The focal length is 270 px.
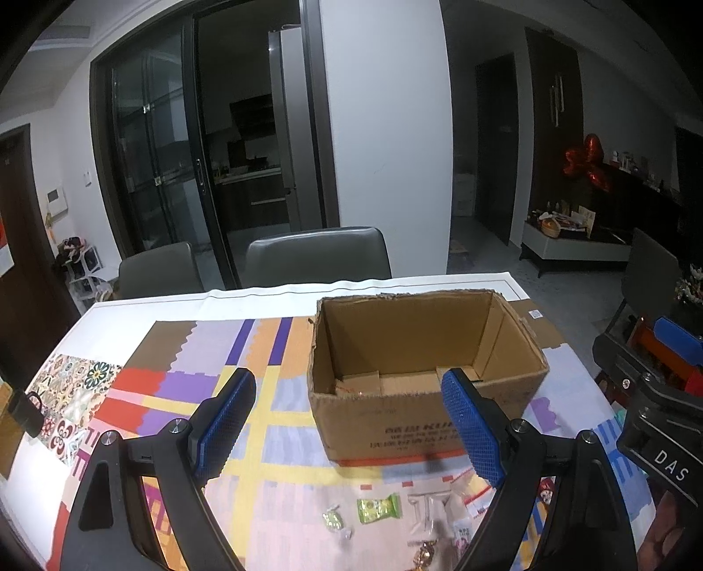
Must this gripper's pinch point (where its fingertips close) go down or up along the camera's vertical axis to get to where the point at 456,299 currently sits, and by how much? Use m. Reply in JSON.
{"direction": "up", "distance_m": 0.034}

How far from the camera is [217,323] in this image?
1.851 ft

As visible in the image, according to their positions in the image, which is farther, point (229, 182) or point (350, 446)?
point (229, 182)

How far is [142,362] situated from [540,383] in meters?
0.694

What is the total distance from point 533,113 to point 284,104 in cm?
203.3

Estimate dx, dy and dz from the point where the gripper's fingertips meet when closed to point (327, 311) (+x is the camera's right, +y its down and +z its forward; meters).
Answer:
(-0.025, -0.019, 0.206)

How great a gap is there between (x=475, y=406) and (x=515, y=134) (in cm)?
292.0

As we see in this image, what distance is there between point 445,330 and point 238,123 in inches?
144.99

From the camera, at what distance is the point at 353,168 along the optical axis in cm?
119.7

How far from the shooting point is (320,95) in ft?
3.252

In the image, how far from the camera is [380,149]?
1.142m

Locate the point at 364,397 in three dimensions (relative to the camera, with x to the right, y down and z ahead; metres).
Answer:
(0.013, 0.079, 0.207)

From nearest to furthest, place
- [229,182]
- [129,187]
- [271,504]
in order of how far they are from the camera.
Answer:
[271,504] → [129,187] → [229,182]

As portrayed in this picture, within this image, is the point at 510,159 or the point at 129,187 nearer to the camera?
the point at 129,187

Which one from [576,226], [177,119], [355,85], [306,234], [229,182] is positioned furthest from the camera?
[229,182]

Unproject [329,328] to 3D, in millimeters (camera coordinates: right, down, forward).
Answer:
(-25, 39, 351)

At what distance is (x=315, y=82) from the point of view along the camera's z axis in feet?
3.124

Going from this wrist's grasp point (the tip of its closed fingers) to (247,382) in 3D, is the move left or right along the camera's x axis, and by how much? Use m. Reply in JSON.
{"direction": "left", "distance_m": 0.041}

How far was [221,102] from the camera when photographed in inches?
98.23

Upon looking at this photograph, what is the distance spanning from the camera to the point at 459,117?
264.6 centimetres

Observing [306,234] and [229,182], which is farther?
[229,182]

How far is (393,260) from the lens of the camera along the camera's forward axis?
1.480m

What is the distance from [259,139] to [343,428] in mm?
3709

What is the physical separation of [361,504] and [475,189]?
11.975 feet

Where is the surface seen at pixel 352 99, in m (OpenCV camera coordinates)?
(0.019, -0.918, 1.001)

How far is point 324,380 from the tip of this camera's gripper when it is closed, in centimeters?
18.4

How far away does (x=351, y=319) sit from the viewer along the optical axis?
344mm
